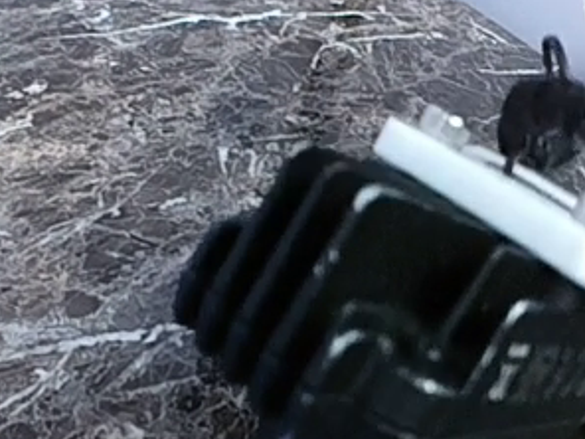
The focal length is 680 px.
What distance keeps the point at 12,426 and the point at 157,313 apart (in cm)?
8.2

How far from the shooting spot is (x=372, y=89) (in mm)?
476

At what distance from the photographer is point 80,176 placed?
13.63 inches

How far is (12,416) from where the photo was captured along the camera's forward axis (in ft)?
0.79

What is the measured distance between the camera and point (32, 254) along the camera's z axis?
302mm

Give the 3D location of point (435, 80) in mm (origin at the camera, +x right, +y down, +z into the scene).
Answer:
(109, -109, 512)

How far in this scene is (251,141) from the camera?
0.40 m

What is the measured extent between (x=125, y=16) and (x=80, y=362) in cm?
29.9

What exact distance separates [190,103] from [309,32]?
0.490ft

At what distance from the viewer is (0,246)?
301 millimetres

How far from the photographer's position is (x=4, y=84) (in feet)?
1.28

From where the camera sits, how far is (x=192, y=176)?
0.36 metres

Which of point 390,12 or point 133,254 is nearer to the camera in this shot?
point 133,254

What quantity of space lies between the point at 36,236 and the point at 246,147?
13.5 cm

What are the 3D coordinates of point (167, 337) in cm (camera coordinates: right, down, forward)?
(-5.4, 4.9, 28.5)

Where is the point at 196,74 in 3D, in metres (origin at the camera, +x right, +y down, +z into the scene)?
(-0.064, -0.096, 0.440)

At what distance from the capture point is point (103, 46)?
445 mm

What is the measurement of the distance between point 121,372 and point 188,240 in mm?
83

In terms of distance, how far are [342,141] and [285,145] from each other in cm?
3.9
